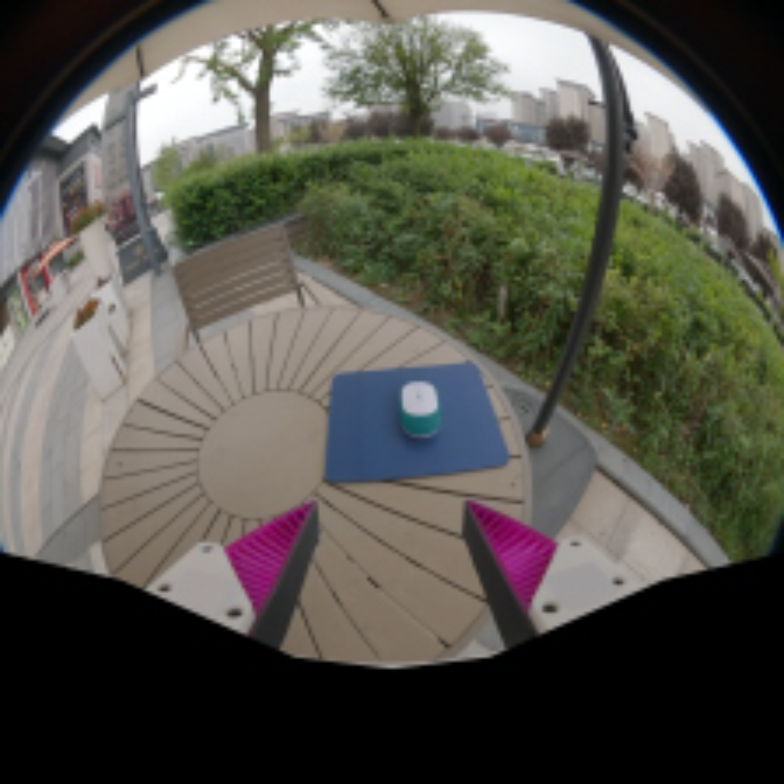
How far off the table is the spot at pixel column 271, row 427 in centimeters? 0.0
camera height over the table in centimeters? 37.1
